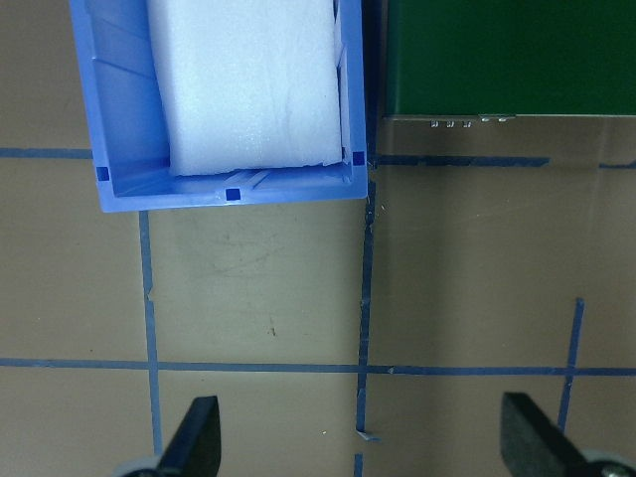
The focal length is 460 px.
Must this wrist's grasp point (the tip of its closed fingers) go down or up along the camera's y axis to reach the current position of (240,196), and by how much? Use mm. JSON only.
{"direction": "up", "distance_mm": 90}

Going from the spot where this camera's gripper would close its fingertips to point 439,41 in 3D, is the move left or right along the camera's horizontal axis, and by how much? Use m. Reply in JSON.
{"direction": "right", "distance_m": 0.087}

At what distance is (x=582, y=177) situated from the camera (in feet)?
1.584

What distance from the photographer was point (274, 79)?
0.428m

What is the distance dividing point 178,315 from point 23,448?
0.868 ft

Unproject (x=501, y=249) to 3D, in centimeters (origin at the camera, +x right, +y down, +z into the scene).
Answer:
(19.6, 1.0, 50.1)

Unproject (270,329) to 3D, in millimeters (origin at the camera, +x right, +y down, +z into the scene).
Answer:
(-56, 101, 520)

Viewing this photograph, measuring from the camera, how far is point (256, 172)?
0.449 m

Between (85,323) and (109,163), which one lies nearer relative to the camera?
(109,163)

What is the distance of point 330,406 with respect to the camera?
54.2 cm

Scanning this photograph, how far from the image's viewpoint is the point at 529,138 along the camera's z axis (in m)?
0.474

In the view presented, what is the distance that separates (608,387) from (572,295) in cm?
12.7

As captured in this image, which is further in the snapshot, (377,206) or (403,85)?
(377,206)

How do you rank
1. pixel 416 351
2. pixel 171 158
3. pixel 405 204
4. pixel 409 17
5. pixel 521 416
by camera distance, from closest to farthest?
pixel 521 416 → pixel 409 17 → pixel 171 158 → pixel 405 204 → pixel 416 351

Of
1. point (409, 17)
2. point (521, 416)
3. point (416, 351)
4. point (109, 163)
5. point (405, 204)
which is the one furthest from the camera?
point (416, 351)

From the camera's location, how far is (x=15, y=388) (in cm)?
53.6

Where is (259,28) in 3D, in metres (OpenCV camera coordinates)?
(-0.055, -0.193, 0.418)

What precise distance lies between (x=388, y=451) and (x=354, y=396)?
3.39 inches

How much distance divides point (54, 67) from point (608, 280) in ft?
2.050

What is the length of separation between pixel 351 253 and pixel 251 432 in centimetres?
24.9

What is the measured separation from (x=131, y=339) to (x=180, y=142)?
9.29 inches

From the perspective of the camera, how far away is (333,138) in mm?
440

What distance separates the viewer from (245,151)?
0.441 m

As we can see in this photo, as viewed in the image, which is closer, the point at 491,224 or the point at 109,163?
the point at 109,163

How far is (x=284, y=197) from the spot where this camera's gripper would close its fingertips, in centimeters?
20.8

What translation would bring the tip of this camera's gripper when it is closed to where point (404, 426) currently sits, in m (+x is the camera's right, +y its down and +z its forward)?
(0.088, 0.165, 0.389)

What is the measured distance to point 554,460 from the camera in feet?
0.365
